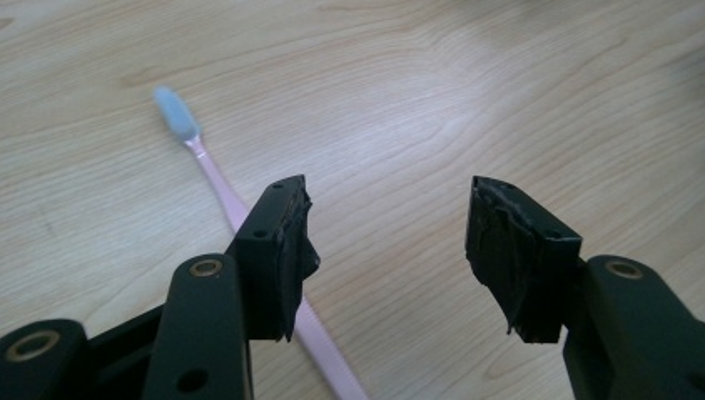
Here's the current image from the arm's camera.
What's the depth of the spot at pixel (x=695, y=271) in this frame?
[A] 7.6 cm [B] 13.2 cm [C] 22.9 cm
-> [C]
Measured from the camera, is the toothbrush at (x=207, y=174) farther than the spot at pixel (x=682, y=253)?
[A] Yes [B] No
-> [B]
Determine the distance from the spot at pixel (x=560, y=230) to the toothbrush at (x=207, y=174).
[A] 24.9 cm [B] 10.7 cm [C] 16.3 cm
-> [C]
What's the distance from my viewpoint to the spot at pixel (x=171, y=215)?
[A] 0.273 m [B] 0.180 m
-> [B]
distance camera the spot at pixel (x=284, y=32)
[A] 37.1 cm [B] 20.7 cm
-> [B]
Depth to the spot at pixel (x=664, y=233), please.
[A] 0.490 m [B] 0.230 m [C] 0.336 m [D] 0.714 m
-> [B]
